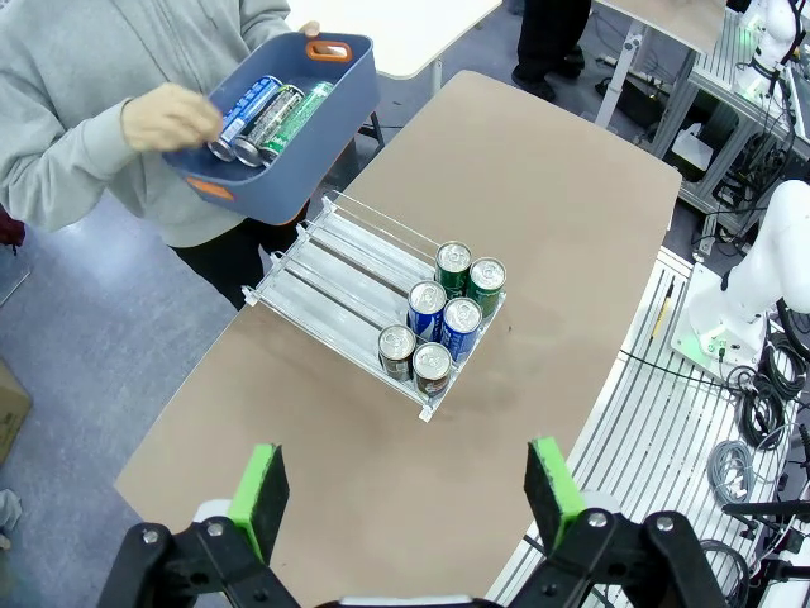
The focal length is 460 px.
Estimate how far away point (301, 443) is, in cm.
67.4
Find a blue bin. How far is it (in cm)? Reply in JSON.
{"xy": [271, 195], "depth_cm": 54.1}
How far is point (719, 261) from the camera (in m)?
1.81
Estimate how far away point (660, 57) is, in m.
2.53
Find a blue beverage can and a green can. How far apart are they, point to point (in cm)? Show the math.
Blue beverage can: at (428, 298), depth ≈ 61.5 cm
Green can: at (487, 272), depth ≈ 62.8 cm
Difference across the image ≈ 9.1 cm
Depth difference = 62.8 - 61.5 = 1.3 cm
Straight-line distance = sqrt(difference across the image^2 + depth difference^2) = sqrt(9.1^2 + 1.3^2) = 9.2 cm
